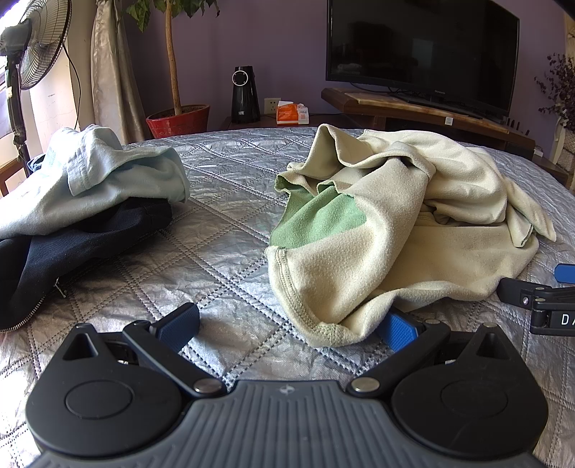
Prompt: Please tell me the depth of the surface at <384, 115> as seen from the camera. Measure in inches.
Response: about 34.4 in

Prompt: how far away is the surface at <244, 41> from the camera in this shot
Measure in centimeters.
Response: about 101.6 cm

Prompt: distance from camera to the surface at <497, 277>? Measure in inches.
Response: about 6.3 in

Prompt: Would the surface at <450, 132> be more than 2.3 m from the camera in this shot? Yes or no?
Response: no

